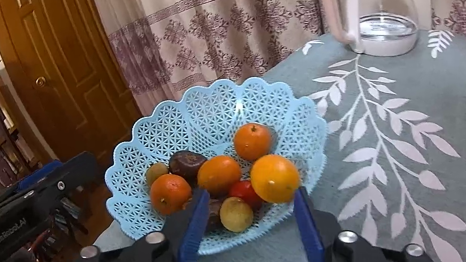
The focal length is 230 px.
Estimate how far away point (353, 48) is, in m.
0.383
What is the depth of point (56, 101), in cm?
118.1
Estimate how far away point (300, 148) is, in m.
0.219
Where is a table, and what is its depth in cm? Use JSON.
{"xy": [423, 187], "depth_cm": 16.0}
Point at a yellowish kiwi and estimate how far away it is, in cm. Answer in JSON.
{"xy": [236, 214], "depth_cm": 16.6}
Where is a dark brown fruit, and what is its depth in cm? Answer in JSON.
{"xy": [186, 163], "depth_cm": 22.2}
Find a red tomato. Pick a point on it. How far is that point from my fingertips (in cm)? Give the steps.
Where the fingertips would meet: pixel (253, 197), depth ~ 12.9 cm
Red tomato: pixel (244, 191), depth ~ 19.2 cm
Ahead = object depth - fingertip depth = 19.2 - 12.9 = 6.3 cm
Right of the fingertips ~ -0.7 cm
Down from the fingertips ~ 1.3 cm
Distance = sqrt(ahead**2 + right**2 + down**2) = sqrt(6.3**2 + (-0.7)**2 + 1.3**2) = 6.5 cm
